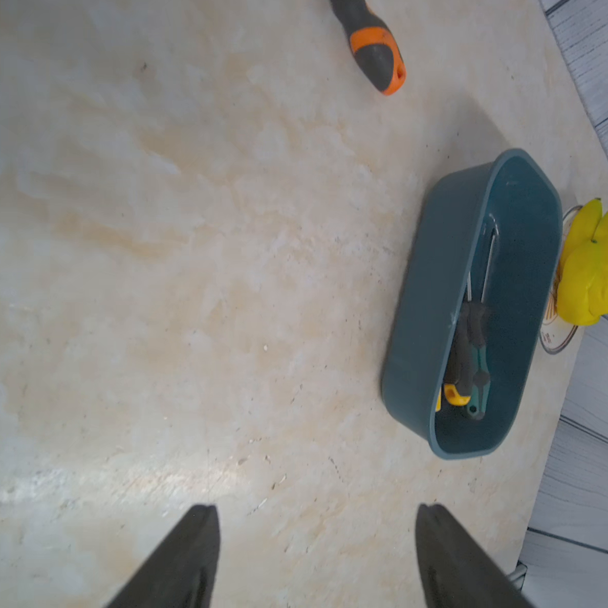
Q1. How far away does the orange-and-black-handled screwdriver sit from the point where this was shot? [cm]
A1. 23 centimetres.

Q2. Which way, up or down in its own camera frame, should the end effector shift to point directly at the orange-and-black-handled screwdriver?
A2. Up from the camera's view.

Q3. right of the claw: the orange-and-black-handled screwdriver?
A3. Yep.

